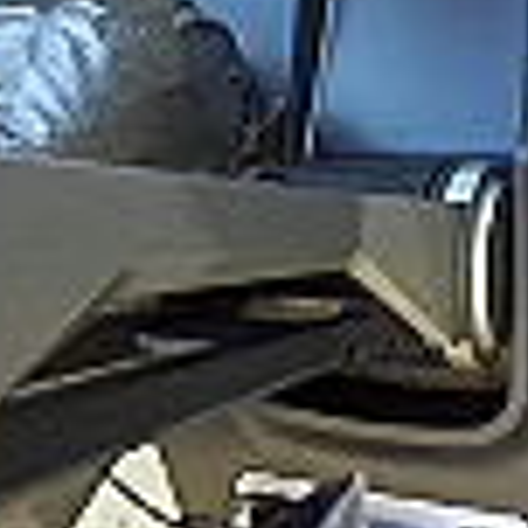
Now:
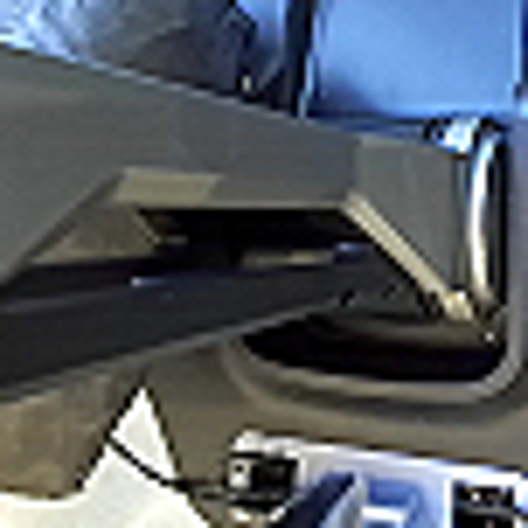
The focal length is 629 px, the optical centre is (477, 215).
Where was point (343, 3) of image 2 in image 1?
[349, 42]
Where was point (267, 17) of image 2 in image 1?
[272, 57]
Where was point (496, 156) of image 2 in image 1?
[501, 202]
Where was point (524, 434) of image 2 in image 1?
[526, 478]
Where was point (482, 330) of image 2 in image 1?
[486, 372]
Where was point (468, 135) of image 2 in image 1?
[473, 185]
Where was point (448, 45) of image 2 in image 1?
[452, 86]
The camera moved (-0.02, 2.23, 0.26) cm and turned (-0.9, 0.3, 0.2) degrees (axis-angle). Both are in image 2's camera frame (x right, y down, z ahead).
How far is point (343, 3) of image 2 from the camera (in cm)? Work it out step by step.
In image 1: (349, 42)
Lens distortion: small
With the camera's turn undone = (349, 42) rotated by (0.9, -0.3, -0.2) degrees = (344, 32)
Shift in y = 32 - 3 = 29 px
Pixels from centre = 32 - 215 = -183 px
Depth = (focal length * move down - pixels from centre * move ahead) / shift = (629 * 2.23 - (-183) * 0.26) / 29 = (1402.67 - (-47.58)) / 29 = 1450.25 / 29 = 50.0 cm
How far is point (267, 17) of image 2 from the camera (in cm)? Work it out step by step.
In image 1: (272, 57)
Lens distortion: small
With the camera's turn undone = (272, 57) rotated by (0.9, -0.3, -0.2) degrees = (267, 47)
Shift in y = 47 - 17 = 30 px
Pixels from centre = 47 - 215 = -168 px
Depth = (focal length * move down - pixels from centre * move ahead) / shift = (629 * 2.23 - (-168) * 0.26) / 30 = (1402.67 - (-43.68)) / 30 = 1446.35 / 30 = 48.2 cm
